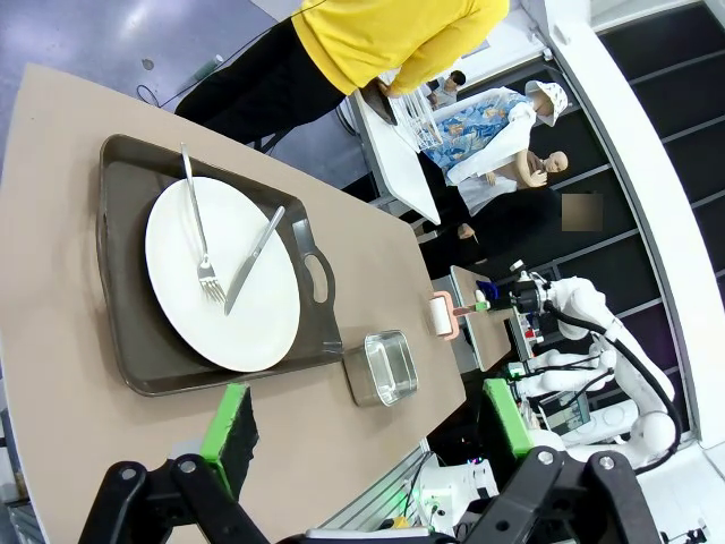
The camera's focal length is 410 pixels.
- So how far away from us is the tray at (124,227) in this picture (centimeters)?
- 39.0 centimeters
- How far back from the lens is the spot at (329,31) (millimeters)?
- 993 millimeters
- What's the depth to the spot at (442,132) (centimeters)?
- 221.8 centimeters
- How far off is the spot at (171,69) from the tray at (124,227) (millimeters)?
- 1826 millimeters
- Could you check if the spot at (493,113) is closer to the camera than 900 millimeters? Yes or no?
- No
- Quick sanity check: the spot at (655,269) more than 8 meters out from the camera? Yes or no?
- No
